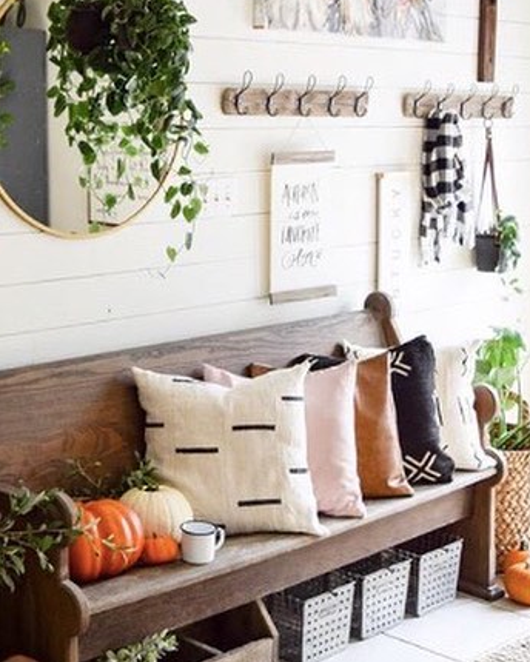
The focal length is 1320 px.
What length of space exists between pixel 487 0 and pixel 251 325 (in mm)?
1501

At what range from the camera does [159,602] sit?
9.79ft

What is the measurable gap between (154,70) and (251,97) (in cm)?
69

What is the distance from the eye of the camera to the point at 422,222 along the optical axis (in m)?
4.37

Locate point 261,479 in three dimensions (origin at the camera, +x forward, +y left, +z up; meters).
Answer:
(3.29, 0.01, -0.37)

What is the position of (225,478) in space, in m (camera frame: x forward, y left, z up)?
(3.28, 0.10, -0.36)

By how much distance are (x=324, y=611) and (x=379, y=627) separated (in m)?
0.27

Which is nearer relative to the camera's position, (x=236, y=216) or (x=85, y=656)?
(x=85, y=656)

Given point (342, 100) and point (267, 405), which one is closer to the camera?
point (267, 405)

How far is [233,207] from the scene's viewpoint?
12.3 feet

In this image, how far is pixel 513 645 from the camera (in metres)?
3.62

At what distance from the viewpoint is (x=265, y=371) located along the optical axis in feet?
12.1

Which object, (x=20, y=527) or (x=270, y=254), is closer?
(x=20, y=527)

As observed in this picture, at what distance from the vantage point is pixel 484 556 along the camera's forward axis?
13.0 feet

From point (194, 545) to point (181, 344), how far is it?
2.16ft

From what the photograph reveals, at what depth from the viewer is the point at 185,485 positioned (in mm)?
3284

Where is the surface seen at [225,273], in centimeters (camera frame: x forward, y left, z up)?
(377, 11, 17)

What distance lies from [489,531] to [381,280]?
0.86 metres

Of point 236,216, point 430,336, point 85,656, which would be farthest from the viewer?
point 430,336

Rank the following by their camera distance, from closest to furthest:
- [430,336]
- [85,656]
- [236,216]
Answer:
[85,656], [236,216], [430,336]

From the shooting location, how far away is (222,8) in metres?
3.62

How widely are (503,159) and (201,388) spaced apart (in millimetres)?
1874

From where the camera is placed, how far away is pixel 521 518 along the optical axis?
4.09m
